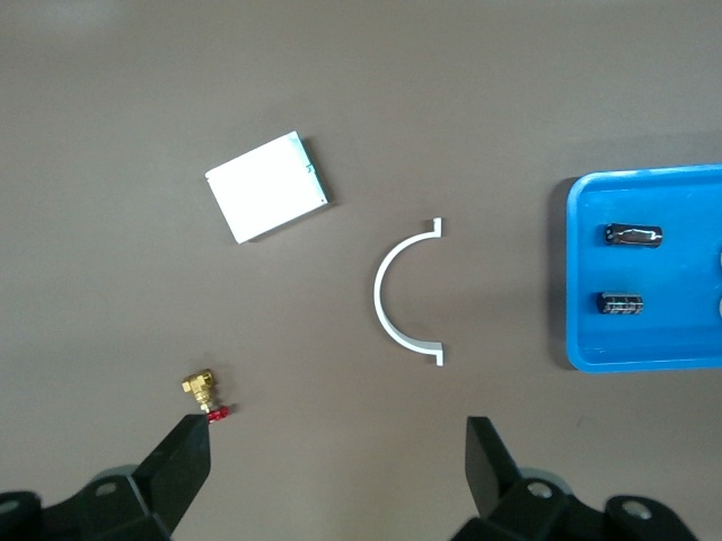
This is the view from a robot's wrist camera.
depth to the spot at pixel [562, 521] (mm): 96
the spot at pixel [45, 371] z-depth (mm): 648
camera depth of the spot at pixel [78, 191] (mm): 605
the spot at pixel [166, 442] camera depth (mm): 130
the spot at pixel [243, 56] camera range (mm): 570
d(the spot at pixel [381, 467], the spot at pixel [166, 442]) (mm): 576
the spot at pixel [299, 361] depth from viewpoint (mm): 629
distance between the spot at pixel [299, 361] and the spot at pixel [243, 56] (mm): 420
